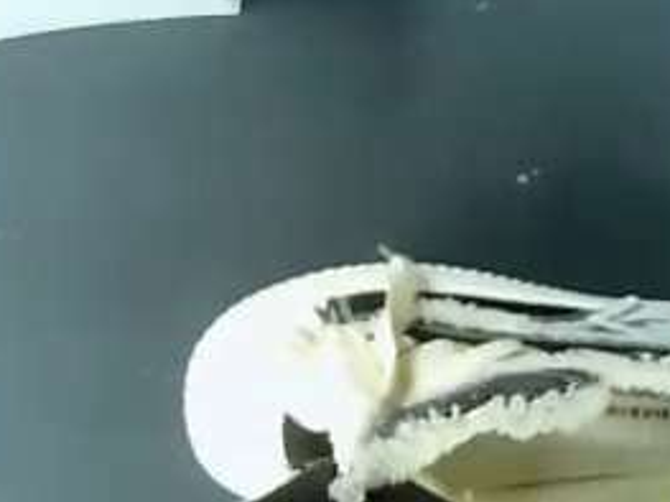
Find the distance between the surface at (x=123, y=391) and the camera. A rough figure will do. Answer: 9 inches
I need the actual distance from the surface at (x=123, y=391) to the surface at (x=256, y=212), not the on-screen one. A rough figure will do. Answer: 4 inches
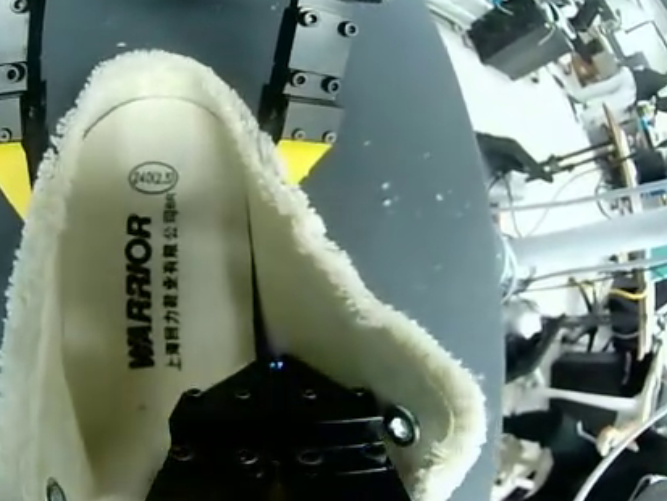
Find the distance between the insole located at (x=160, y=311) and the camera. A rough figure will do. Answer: 4 inches
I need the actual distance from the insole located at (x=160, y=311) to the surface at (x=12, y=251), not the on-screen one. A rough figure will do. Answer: 3 inches
